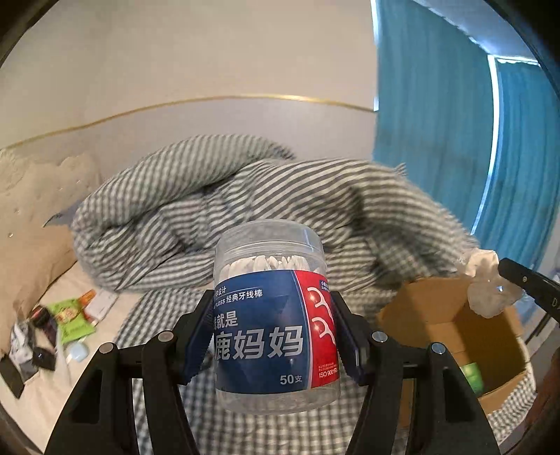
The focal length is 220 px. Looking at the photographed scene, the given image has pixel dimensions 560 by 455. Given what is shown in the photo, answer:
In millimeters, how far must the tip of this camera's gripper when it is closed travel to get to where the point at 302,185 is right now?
358

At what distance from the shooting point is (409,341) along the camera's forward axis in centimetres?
28.8

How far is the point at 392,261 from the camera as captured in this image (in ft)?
1.522

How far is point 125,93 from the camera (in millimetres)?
957

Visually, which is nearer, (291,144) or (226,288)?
(226,288)

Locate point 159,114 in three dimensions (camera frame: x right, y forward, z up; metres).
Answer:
(-0.719, 1.077, 0.801)

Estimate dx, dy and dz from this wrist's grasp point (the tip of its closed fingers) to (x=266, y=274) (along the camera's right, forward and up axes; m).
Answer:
(-0.002, -0.042, 0.021)

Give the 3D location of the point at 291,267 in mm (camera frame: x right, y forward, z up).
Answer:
(8, 91, -12)

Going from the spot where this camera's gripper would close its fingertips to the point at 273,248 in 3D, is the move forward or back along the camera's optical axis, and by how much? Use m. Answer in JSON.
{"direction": "back", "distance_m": 0.034}

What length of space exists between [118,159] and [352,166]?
1.545 metres

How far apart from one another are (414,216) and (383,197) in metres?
0.080

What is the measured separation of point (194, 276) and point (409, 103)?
169.1cm

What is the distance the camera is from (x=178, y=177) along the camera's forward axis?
442 millimetres

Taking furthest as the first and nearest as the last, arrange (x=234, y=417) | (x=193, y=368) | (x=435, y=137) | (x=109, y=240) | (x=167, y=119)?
1. (x=435, y=137)
2. (x=167, y=119)
3. (x=109, y=240)
4. (x=234, y=417)
5. (x=193, y=368)

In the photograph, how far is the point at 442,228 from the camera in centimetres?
35.7

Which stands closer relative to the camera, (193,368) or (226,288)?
(193,368)

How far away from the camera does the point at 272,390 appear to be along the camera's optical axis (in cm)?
6.7

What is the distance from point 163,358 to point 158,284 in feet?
1.745

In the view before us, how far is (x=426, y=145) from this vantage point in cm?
124.4

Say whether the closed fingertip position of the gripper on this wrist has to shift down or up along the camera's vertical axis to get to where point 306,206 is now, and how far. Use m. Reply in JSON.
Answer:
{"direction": "up", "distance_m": 0.107}

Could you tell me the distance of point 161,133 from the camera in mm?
1143

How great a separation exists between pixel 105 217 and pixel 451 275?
0.795 meters

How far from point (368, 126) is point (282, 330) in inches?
57.57

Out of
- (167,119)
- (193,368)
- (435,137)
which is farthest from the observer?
(435,137)

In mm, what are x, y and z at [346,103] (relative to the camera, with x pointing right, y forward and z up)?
(463, 1091, 847)

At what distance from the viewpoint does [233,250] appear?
0.101 meters

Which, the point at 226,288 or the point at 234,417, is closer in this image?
the point at 226,288
